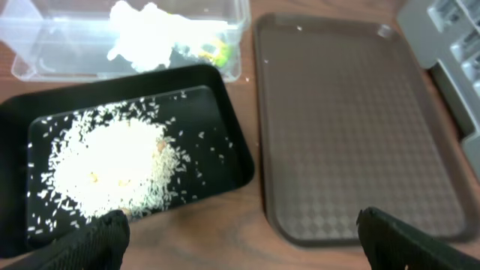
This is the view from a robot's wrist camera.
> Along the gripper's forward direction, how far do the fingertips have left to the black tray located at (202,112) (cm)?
26.5 cm forward.
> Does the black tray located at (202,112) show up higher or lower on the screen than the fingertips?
In the picture, the black tray located at (202,112) appears higher than the fingertips.
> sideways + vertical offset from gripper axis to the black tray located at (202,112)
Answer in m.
Aligning the claw with the black tray located at (202,112) in the gripper's frame takes 0.057 m to the left and 0.054 m down.
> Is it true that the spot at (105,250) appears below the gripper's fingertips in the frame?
Yes.
